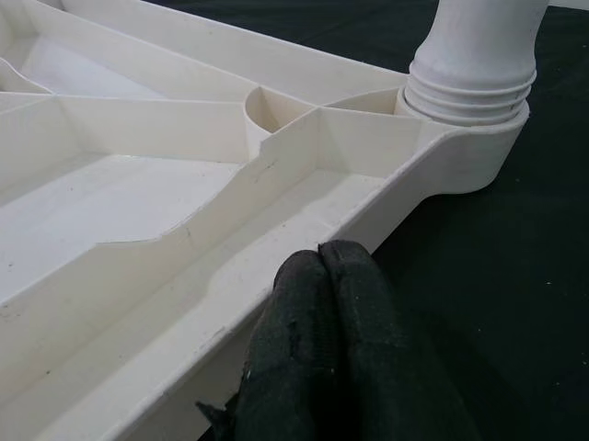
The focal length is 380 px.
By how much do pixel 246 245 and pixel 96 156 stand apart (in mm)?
133

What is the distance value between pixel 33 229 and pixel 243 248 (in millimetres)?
108

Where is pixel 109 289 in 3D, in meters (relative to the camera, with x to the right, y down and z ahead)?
(-0.068, 0.025, 0.134)

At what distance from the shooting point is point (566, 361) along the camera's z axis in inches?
4.87

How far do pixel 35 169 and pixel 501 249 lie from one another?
0.253 m

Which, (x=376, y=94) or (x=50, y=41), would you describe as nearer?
(x=376, y=94)

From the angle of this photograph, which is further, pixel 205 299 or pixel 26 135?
pixel 26 135

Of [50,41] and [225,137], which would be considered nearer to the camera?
[225,137]

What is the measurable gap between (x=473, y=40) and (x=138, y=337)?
0.568 ft

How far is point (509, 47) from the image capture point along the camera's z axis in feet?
0.495

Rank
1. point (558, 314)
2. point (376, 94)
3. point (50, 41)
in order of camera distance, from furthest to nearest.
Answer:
point (50, 41) → point (376, 94) → point (558, 314)

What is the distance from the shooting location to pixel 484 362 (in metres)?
0.124

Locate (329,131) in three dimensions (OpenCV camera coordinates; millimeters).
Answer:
(16, -44, 189)

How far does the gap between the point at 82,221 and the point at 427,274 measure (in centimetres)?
16.3

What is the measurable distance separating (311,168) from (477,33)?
0.093 meters

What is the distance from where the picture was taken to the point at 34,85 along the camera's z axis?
0.243 metres

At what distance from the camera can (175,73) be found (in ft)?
0.835

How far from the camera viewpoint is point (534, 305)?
0.139 m

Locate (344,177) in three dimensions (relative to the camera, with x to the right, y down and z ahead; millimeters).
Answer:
(24, -21, 191)

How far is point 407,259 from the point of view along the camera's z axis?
0.519 ft

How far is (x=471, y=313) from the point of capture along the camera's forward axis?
0.451ft

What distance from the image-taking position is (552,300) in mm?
140

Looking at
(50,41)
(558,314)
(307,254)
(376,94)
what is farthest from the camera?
(50,41)
